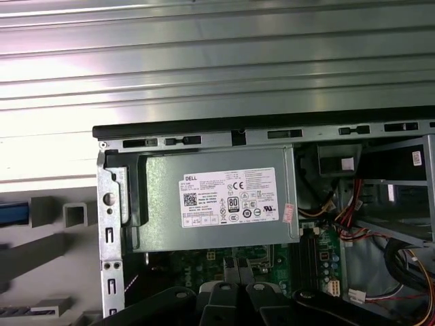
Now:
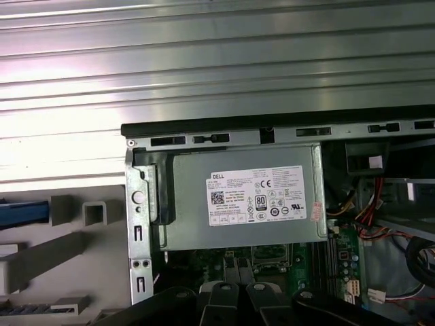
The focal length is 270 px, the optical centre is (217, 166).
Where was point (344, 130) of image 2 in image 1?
[315, 132]
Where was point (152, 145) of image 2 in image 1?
[124, 146]
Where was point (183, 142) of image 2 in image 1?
[155, 144]
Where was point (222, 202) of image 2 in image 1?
[195, 203]
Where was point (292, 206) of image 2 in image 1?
[264, 207]
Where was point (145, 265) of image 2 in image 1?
[116, 267]
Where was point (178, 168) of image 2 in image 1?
[151, 170]
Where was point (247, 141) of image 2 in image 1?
[218, 143]
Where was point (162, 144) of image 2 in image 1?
[134, 146]
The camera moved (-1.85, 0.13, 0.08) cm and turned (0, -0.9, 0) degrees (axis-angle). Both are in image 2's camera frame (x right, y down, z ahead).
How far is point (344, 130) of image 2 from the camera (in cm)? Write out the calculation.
Match in image 1: (315, 132)
Lens distortion: small
Corrected for the turn = (315, 132) rotated by (0, 0.9, 0) degrees = (320, 132)
Shift in x = 320 - 344 = -24 px
Pixels from centre = 320 - 217 = 103 px
Depth = (focal length · move right - pixels from centre · move ahead) / shift = (270 · (-1.85) - 103 · 0.08) / (-24) = (-499.5 - 8.24) / (-24) = -507.74 / (-24) = 21.2 cm
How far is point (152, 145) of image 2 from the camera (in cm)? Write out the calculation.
Match in image 1: (124, 146)
Lens distortion: small
Corrected for the turn = (124, 146) rotated by (0, 0.9, 0) degrees = (129, 146)
Shift in x = 129 - 152 = -23 px
Pixels from centre = 129 - 217 = -88 px
Depth = (focal length · move right - pixels from centre · move ahead) / shift = (270 · (-1.85) - (-88) · 0.08) / (-23) = (-499.5 - (-7.04)) / (-23) = -492.46 / (-23) = 21.4 cm
